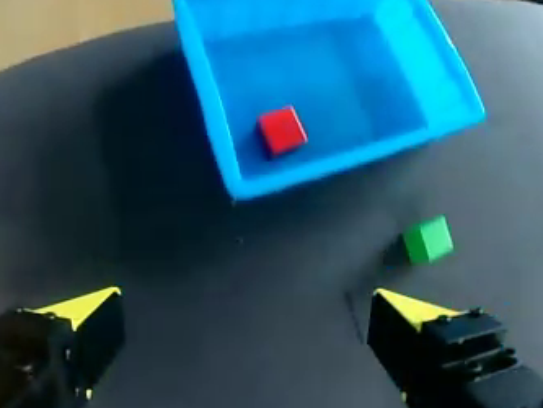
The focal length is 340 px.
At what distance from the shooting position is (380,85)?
0.31m

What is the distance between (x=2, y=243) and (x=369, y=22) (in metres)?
0.42

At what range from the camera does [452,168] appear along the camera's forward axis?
12.29 inches

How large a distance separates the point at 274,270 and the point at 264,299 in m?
0.03

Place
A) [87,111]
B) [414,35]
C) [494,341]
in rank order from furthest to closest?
[414,35]
[87,111]
[494,341]

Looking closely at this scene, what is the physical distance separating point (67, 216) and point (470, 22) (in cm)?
52.1

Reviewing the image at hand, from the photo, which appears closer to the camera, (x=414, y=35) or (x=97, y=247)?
(x=97, y=247)

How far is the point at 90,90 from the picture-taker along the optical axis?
26.5 cm

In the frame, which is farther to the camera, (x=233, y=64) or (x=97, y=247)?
(x=233, y=64)

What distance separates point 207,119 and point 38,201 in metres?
0.17

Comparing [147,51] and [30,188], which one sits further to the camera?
[147,51]

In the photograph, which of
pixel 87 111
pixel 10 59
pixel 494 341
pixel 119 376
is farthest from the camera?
pixel 10 59

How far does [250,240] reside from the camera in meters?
0.27

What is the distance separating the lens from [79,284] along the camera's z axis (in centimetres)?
24.0

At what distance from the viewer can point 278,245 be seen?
27.1 cm

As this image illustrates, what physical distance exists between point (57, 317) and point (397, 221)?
0.27 m

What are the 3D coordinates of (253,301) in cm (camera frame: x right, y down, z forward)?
(-1.3, 7.6, 26.2)

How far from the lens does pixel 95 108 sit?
0.26 m

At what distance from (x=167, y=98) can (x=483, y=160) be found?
0.33 metres

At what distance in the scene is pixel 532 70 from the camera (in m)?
0.38

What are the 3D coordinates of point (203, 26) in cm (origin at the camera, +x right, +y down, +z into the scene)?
(-5.6, -14.7, 25.5)

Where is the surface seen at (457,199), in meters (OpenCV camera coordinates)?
(0.186, 0.000, 0.307)

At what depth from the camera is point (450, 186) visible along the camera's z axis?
30.8 cm
